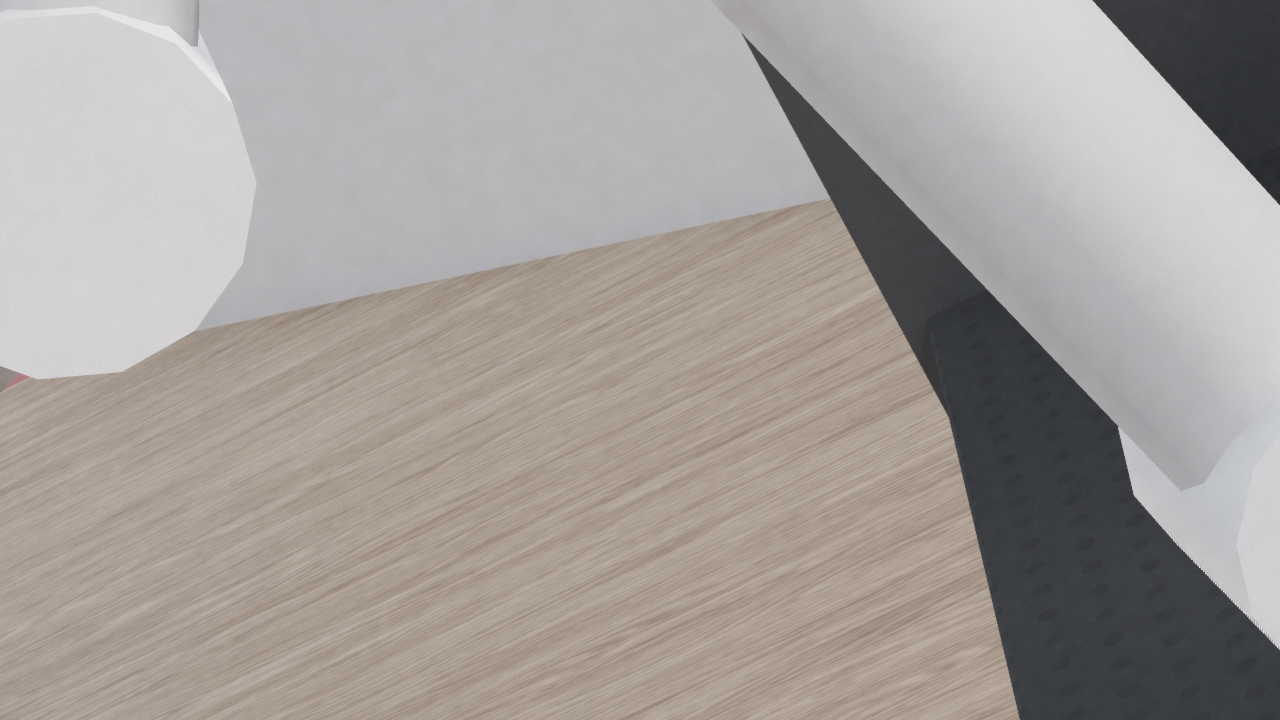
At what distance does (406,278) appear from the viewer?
5063mm

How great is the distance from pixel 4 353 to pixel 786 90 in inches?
31.35

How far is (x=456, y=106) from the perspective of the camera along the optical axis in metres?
4.84

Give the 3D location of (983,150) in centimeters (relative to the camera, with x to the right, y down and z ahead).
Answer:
(7.1, -4.4, 87.6)

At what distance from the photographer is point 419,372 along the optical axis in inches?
188.33

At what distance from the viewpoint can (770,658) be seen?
3.69 metres

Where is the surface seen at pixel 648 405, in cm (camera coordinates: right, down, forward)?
(0.9, 4.7, 435.0)

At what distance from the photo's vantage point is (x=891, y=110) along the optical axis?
2.869ft

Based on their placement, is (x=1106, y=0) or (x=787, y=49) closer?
(x=787, y=49)

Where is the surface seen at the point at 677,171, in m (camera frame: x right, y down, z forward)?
(0.042, -0.211, 4.718)

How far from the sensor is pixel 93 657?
177.45 inches

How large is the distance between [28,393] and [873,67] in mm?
4663

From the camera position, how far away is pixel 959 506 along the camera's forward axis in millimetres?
3769

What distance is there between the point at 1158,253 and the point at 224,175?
19.7 centimetres

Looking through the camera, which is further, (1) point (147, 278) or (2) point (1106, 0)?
(2) point (1106, 0)

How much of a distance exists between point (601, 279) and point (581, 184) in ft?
0.41

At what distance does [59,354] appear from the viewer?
0.87m

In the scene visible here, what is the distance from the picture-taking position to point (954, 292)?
1664mm

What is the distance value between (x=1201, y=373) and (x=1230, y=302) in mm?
17

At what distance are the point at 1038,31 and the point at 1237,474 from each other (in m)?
0.11
